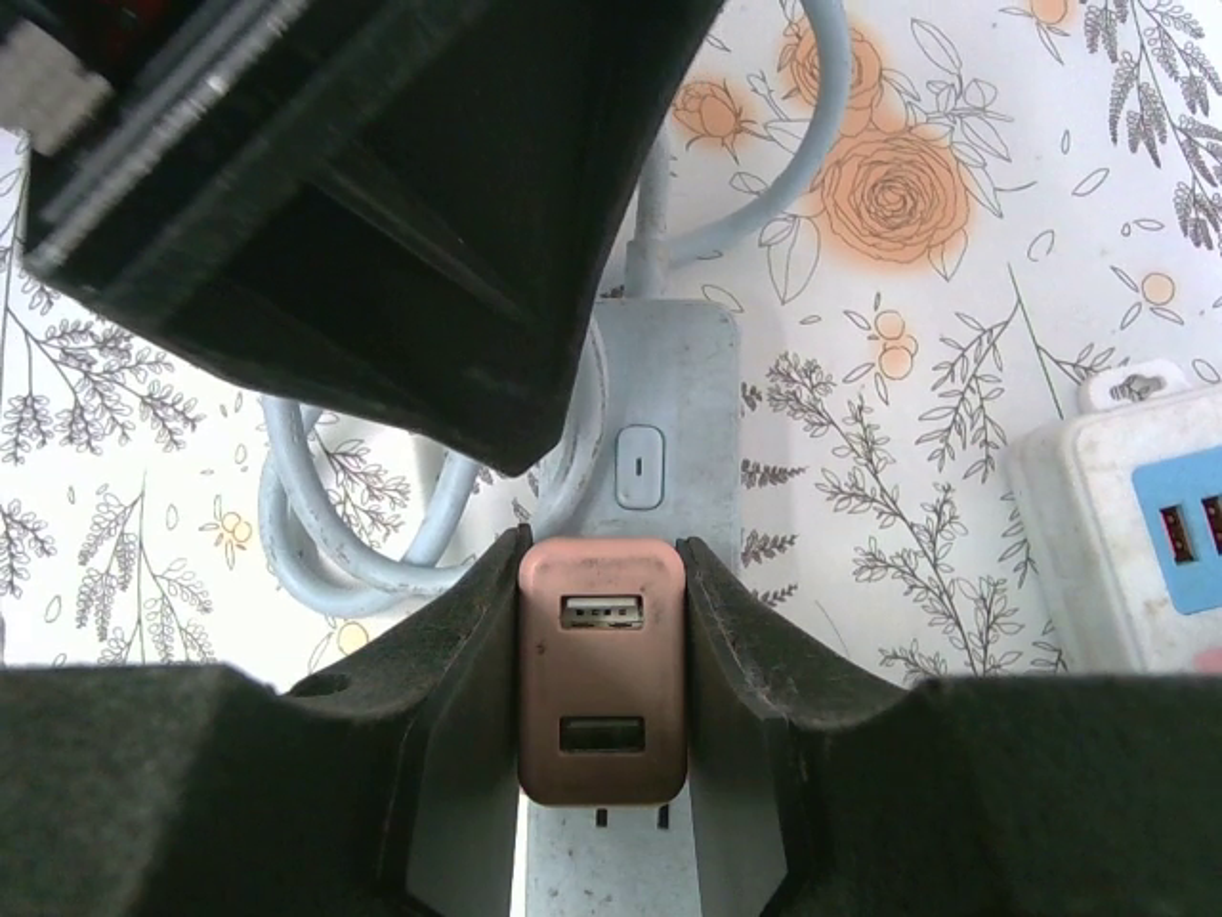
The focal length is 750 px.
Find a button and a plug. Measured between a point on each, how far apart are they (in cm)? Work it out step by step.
Button: pixel (640, 465), depth ~ 16.2 cm
Plug: pixel (602, 660), depth ~ 11.1 cm
Difference in the image plane ~ 2.9 cm
Depth difference = 16.2 - 11.1 = 5.1 cm
Straight-line distance = sqrt(difference in the image plane**2 + depth difference**2) = sqrt(2.9**2 + 5.1**2) = 5.9 cm
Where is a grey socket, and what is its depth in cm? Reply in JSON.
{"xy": [659, 411], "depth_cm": 16.3}
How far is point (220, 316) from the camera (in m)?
0.077
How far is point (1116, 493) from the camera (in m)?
0.167
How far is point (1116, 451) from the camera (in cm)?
16.9
